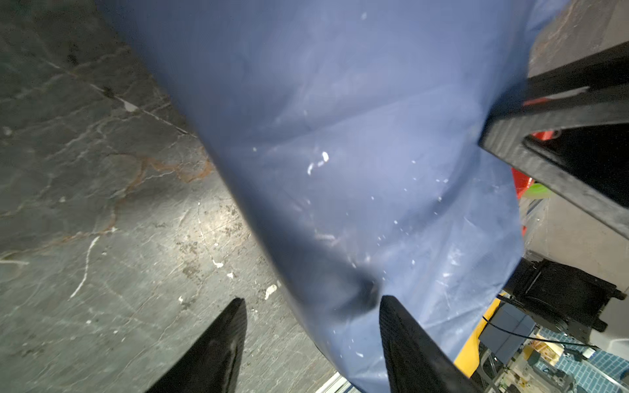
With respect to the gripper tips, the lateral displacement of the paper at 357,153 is 1.3 centimetres right.
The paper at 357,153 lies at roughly 6.3 centimetres from the camera.
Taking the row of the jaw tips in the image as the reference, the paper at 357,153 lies above it.
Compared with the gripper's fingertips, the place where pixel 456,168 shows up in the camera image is higher.
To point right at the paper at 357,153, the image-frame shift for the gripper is up.
